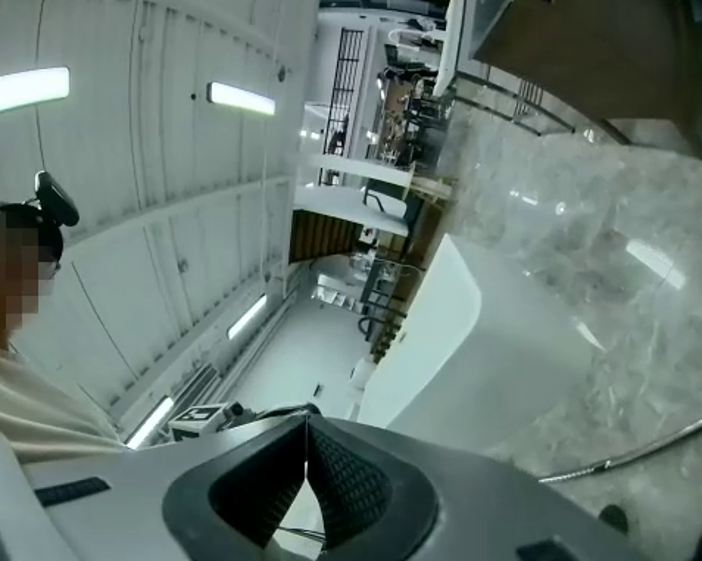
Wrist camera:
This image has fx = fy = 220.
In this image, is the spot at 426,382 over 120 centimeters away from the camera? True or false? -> false
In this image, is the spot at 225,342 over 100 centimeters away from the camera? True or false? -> true
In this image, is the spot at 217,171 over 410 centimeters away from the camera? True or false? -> false
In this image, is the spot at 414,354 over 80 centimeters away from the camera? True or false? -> true
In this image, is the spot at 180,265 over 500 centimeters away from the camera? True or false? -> false
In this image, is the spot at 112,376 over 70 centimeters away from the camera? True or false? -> true
